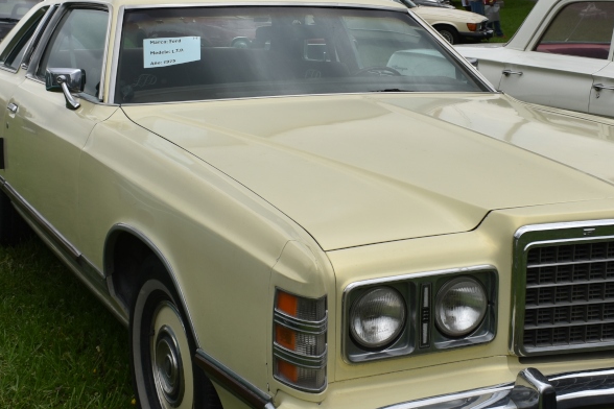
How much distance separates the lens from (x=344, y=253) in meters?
2.17

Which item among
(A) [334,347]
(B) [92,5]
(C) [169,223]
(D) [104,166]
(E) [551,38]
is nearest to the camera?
(A) [334,347]

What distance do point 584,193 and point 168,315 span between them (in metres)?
1.30

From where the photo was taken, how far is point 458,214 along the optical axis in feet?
7.78

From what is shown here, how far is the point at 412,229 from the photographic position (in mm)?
2289

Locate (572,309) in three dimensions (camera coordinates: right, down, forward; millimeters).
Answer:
(680, 269, 2346)

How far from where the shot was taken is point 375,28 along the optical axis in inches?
161

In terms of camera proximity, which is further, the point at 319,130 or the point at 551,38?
the point at 551,38

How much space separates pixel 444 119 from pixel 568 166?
0.76 metres

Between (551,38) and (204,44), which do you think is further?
(551,38)

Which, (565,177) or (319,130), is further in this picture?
(319,130)

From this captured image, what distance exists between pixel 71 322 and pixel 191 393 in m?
1.65

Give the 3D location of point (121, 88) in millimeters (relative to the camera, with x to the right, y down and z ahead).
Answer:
(-706, -447, 3583)

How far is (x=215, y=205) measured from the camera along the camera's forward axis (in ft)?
8.24

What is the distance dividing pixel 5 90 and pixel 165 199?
7.85 ft

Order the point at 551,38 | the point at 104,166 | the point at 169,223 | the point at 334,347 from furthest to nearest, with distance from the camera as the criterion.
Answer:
the point at 551,38
the point at 104,166
the point at 169,223
the point at 334,347

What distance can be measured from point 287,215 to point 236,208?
17 centimetres

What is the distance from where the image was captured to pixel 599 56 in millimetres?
5631

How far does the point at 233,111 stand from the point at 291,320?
143cm

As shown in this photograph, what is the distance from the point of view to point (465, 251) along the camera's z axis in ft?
7.36

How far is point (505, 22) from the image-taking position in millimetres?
24110

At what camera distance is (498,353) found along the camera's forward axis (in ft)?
7.62

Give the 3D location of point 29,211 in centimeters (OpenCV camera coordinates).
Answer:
(-126, 3, 435)
